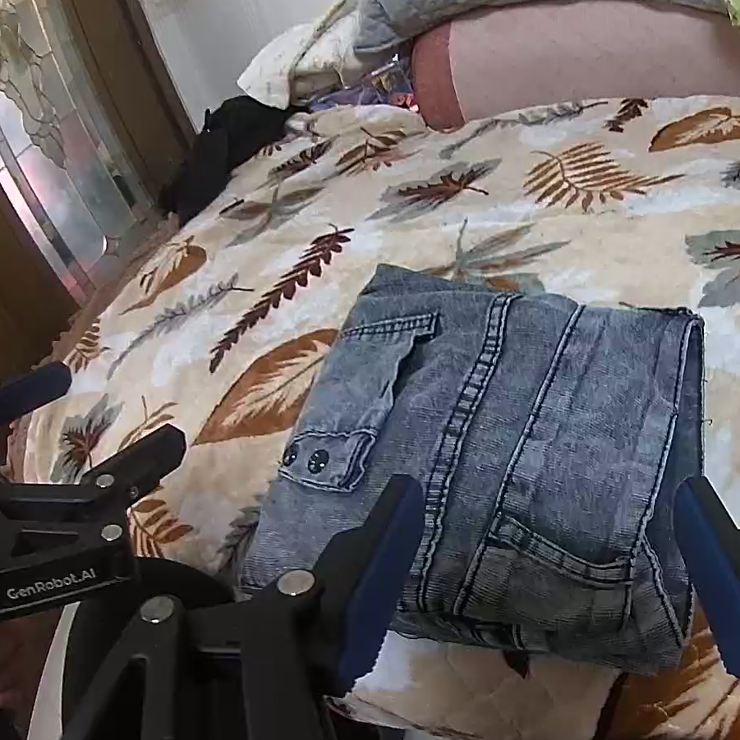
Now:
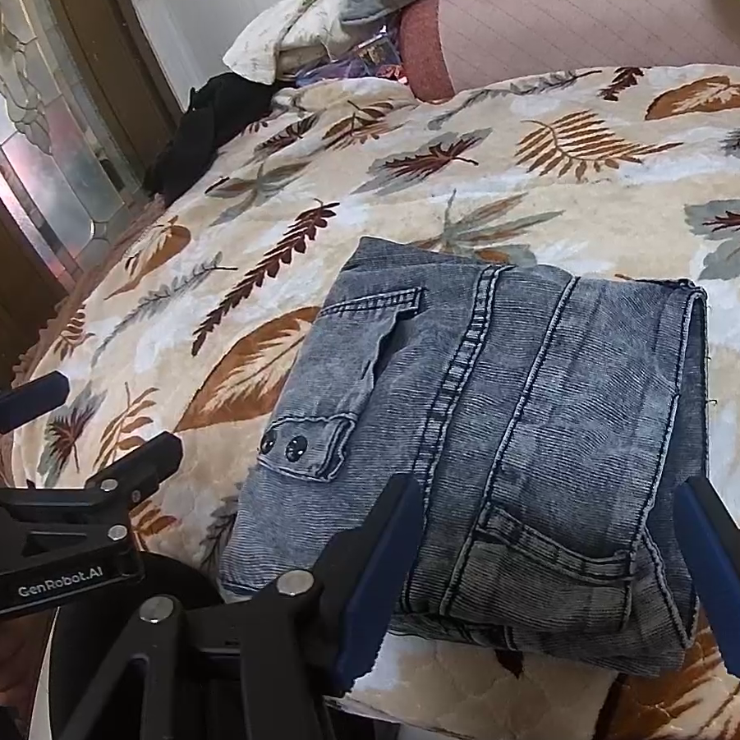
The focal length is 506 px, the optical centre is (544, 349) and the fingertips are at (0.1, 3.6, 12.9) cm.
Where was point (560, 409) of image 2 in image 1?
[566, 427]
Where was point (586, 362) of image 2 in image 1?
[591, 384]
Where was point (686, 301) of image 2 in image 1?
[684, 328]
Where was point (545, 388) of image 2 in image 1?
[553, 407]
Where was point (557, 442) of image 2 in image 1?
[563, 457]
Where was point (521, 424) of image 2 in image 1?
[530, 440]
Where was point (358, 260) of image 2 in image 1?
[375, 286]
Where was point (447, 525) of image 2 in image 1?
[461, 531]
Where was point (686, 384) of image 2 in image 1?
[683, 405]
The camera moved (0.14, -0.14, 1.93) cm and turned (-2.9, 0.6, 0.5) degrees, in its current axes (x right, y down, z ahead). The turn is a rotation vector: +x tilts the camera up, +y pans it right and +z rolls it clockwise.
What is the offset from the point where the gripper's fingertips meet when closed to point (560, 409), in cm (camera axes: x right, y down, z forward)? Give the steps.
Match in image 1: (566, 427)
Lens distortion: small
Corrected for the turn = (566, 427) rotated by (2.9, -0.6, -0.5) degrees = (561, 401)
Disparity in y = 401 − 409 = -8 px, too small to triangulate
Depth by eye ≈ 21.6 cm
Right of the camera = (x − centre x) × depth / focal length = (560 − 544) × 21.6 / 506 = 0.7 cm
Down from the camera = (y − centre y) × depth / focal length = (409 − 349) × 21.6 / 506 = 2.6 cm
Offset = (right, down, depth) − fingertips = (0.7, 2.6, 21.6) − (0.1, 3.6, 12.9) = (0.6, -1.0, 8.7) cm
Between the fingers? no
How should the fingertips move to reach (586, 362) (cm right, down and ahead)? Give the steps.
Match in image 1: (591, 384)
Lens distortion: small
Corrected for the turn = (591, 384) rotated by (2.9, -0.6, -0.5) degrees = (586, 358)
Disparity in y = 358 − 362 = -4 px, too small to triangulate
Depth by eye ≈ 22.7 cm
Right of the camera = (x − centre x) × depth / focal length = (586 − 544) × 22.7 / 506 = 1.9 cm
Down from the camera = (y − centre y) × depth / focal length = (362 − 349) × 22.7 / 506 = 0.6 cm
Offset = (right, down, depth) − fingertips = (1.9, 0.6, 22.7) − (0.1, 3.6, 12.9) = (1.8, -3.0, 9.8) cm
Between the fingers? no
